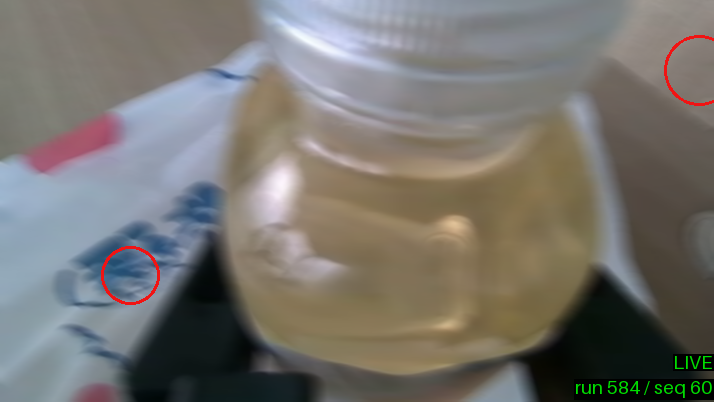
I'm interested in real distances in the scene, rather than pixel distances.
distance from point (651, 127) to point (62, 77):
0.44 m
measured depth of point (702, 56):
0.28 m
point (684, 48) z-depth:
0.28 m
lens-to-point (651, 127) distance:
0.31 m
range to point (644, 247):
0.26 m
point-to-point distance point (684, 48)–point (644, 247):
0.14 m
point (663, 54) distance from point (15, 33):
0.49 m
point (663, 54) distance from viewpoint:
0.29 m
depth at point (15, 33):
0.31 m
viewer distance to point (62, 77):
0.29 m
